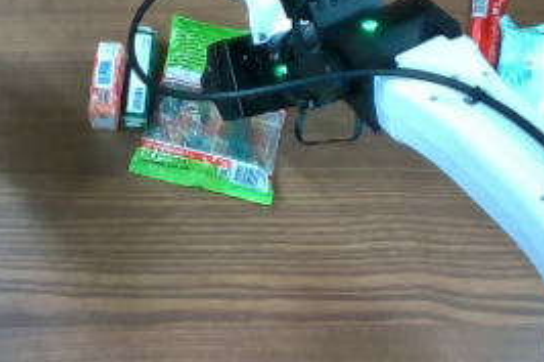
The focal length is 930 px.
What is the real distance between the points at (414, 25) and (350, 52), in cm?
4.3
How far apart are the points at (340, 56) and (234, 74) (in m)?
0.15
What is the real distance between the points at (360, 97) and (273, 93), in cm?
15.3
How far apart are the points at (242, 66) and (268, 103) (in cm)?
3.8
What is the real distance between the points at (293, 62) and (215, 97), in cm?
11.9
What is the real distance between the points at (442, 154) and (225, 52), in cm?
24.0
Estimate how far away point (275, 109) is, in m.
0.76
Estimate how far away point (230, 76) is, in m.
0.77
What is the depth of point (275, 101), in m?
0.76
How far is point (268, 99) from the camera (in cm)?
75.8
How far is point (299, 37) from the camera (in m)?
0.71
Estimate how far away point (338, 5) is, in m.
0.65
